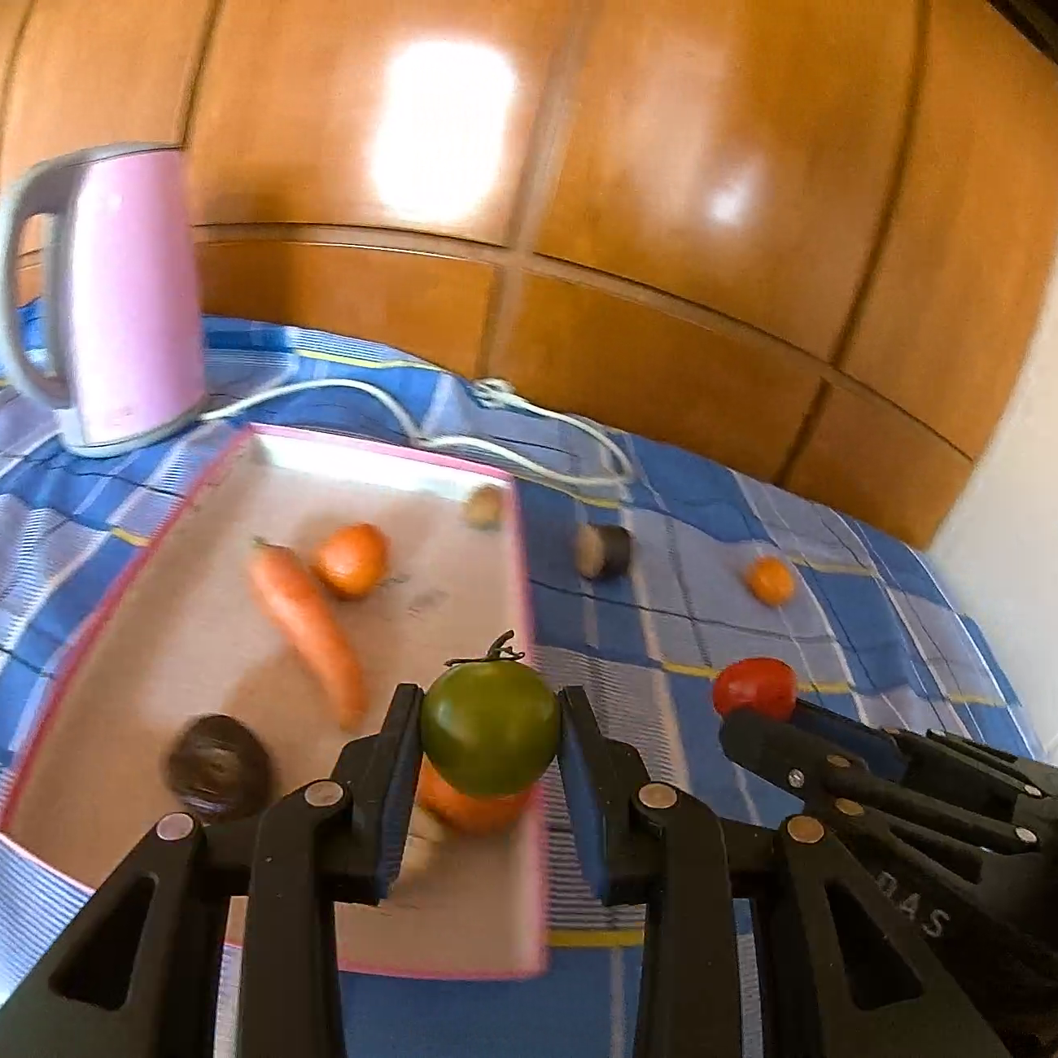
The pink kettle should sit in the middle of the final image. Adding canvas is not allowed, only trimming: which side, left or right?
right
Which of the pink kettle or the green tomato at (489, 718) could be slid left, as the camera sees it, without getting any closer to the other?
the pink kettle
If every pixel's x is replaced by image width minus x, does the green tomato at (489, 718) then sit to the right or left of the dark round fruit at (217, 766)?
left
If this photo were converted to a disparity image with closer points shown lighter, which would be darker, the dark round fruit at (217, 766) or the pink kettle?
the pink kettle
